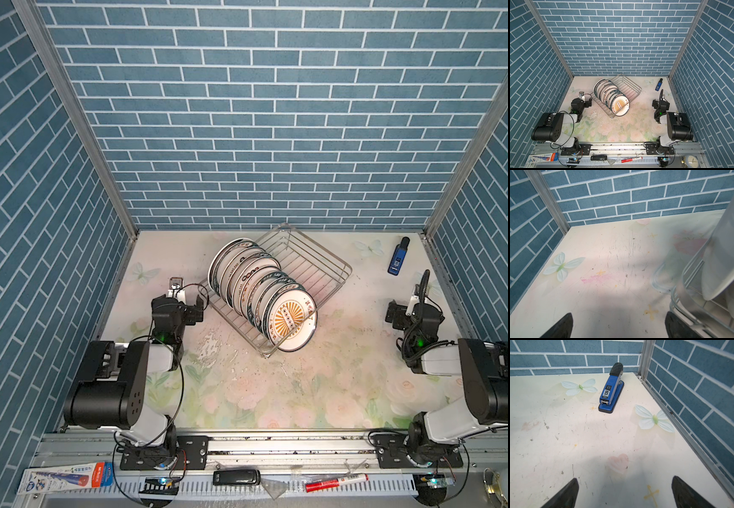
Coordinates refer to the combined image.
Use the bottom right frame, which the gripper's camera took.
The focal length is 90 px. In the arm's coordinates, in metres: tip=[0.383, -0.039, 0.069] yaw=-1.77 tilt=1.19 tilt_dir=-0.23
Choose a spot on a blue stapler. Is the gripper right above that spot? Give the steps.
Blue stapler: pixel (611, 389)
Going straight down, the gripper lands at: (619, 493)
Offset right in the picture ≈ -0.028 m
Offset up in the picture ≈ 0.195 m
Picture right, in the arm's axes = (cos(yaw), sin(yaw)) = (cos(-1.77), sin(-1.77)) = (-0.198, -0.980)
Picture up, in the arm's axes = (-sin(yaw), cos(yaw)) = (0.980, -0.198)
Move = offset right × picture right + offset up × picture up = -0.028 × (-0.198, -0.980) + 0.195 × (0.980, -0.198) = (0.197, -0.011) m
New position = tip + move = (0.383, -0.039) + (0.197, -0.011) = (0.580, -0.050) m
Length of the move = √(0.197² + (-0.011)²) = 0.197 m
Lined up (within 0.02 m)? 0.197 ≥ 0.02, so no
